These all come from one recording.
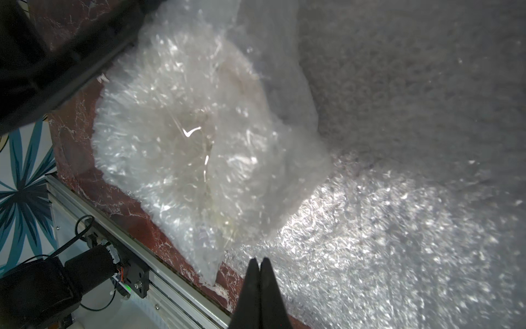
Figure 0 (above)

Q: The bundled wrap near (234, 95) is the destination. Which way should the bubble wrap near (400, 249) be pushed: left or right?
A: left
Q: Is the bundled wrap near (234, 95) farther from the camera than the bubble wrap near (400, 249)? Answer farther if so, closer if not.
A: closer
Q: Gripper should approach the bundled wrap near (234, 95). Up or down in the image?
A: up
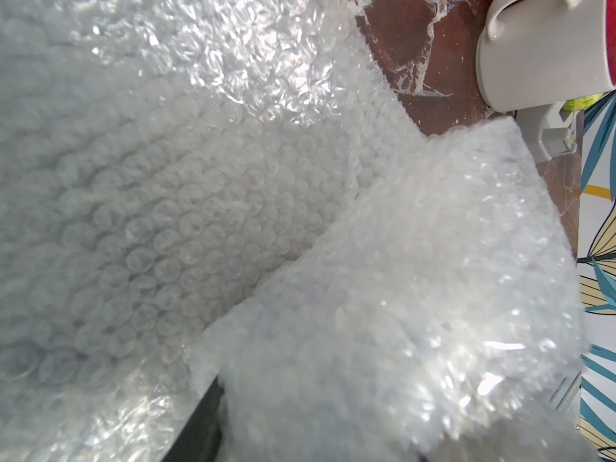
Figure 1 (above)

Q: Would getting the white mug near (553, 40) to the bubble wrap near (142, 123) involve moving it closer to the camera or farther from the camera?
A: closer
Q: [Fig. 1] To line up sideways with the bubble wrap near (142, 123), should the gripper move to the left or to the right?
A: left
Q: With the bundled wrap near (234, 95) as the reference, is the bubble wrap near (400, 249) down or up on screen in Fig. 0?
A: down
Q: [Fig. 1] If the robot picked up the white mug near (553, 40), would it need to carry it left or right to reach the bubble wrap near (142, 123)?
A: left
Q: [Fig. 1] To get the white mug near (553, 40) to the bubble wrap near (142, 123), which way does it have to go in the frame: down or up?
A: down
